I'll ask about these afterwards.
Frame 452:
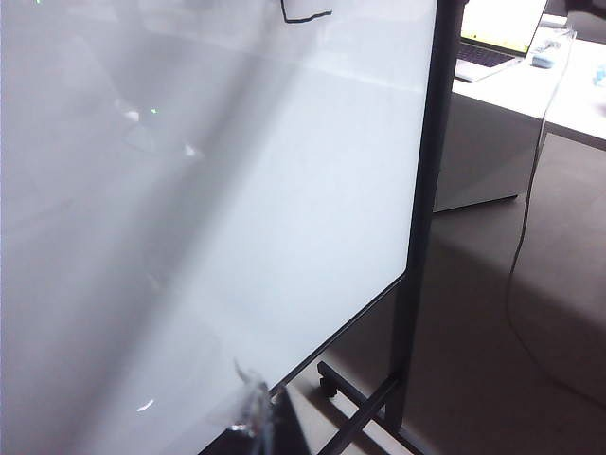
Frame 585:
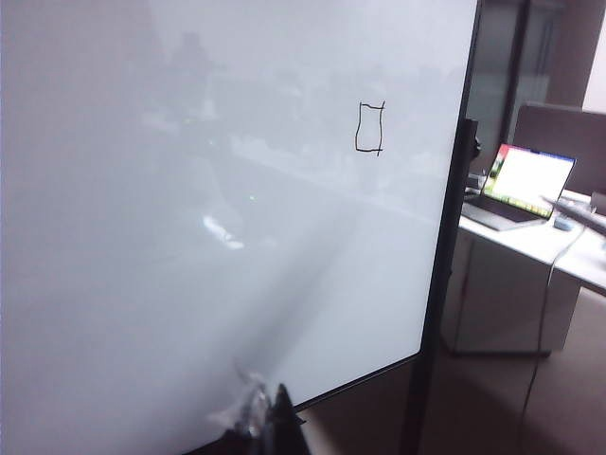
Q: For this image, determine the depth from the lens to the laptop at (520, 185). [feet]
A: 5.2 ft.
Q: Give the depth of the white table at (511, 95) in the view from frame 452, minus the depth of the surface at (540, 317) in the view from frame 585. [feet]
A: -2.8 ft.
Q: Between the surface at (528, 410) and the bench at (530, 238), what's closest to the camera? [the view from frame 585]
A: The bench at (530, 238).
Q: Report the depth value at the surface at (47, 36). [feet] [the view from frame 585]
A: 1.3 ft.
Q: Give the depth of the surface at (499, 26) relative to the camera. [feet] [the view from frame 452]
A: 4.1 ft.
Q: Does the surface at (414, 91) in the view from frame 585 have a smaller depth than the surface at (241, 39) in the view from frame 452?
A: No.
